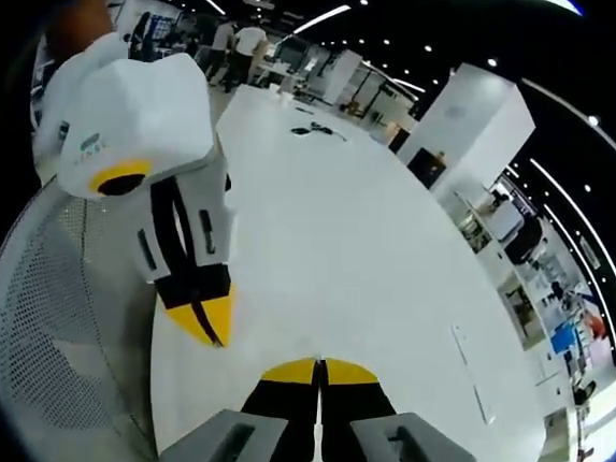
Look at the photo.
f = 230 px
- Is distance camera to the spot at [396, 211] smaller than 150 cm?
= Yes
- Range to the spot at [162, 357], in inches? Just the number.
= 6.8
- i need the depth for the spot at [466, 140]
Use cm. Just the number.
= 198.5
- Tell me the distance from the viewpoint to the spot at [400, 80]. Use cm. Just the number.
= 482.8
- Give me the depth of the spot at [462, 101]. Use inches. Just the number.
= 78.4
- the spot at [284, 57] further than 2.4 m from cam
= Yes
